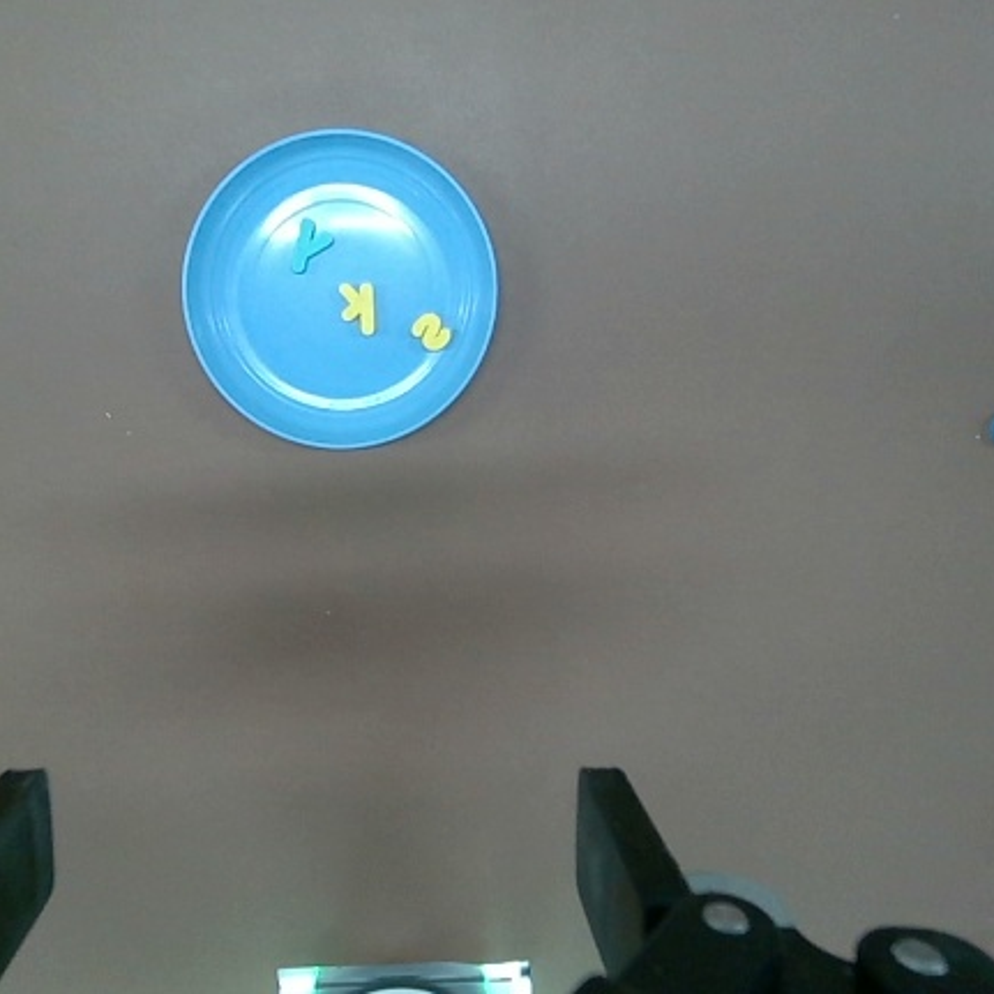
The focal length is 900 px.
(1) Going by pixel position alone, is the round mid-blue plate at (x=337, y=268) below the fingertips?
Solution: No.
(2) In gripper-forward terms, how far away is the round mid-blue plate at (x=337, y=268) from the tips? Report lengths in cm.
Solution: Around 42.3 centimeters to go.
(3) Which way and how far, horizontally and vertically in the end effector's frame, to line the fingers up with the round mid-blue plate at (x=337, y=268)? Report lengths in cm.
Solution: It's 1.4 centimeters left and 14.2 centimeters up in the gripper's frame.
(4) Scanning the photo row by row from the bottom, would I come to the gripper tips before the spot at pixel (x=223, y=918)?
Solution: No.
